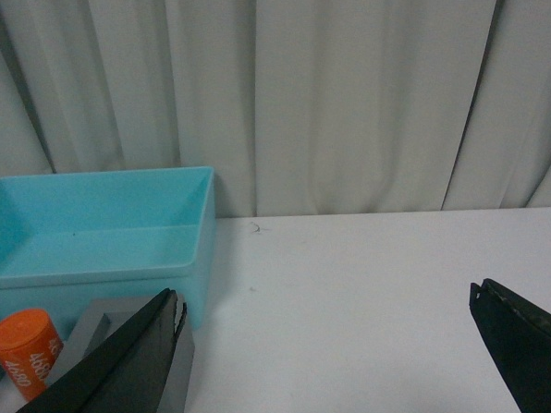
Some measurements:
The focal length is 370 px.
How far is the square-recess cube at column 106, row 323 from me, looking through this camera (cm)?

~33.7 cm

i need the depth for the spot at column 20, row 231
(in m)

~0.568 m

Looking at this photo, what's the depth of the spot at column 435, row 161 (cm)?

~56.4 cm

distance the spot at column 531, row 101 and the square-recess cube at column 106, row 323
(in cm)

~59.4 cm

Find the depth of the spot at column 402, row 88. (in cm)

~50.7 cm

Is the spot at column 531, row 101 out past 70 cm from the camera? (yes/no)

No

